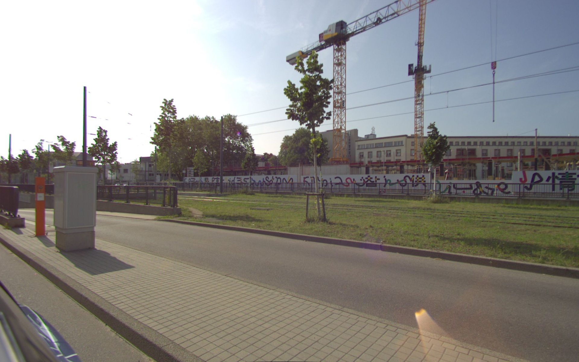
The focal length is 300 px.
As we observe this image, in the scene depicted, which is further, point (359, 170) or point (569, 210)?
point (359, 170)

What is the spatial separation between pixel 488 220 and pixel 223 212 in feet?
35.6

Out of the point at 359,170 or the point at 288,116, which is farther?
the point at 359,170

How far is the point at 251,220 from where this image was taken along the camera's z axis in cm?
1063

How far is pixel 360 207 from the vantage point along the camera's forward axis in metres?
16.6

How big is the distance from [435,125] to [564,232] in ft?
47.2

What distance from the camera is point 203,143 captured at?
77.6 metres

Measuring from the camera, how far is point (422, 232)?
8.01m

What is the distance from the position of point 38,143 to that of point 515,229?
150ft

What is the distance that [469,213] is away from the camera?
46.9 ft

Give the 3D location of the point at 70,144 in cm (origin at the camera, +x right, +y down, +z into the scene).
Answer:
(-2155, -349, 3024)

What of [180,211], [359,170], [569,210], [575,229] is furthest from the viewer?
[359,170]

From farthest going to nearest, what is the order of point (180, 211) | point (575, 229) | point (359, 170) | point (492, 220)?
point (359, 170) > point (180, 211) > point (492, 220) > point (575, 229)

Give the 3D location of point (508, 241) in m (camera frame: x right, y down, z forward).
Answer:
(5.22, 1.40, 7.03)

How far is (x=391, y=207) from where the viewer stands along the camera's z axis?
17685mm

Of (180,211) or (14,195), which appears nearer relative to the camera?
(14,195)

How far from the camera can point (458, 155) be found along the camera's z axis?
38674mm

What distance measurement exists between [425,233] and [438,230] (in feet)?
3.48

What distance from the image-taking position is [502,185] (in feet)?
110

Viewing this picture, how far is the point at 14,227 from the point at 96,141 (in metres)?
15.8

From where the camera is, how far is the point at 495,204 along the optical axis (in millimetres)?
19934

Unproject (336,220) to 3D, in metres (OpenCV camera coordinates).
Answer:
(1.79, 1.37, 10.33)

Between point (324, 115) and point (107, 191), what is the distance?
22.0 m
